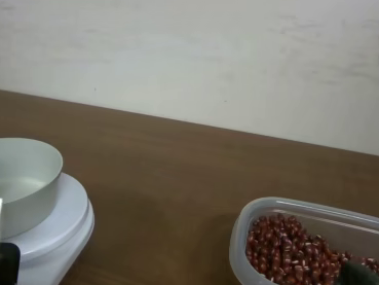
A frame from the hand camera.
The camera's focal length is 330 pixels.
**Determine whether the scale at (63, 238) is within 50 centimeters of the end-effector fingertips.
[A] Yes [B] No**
[A] Yes

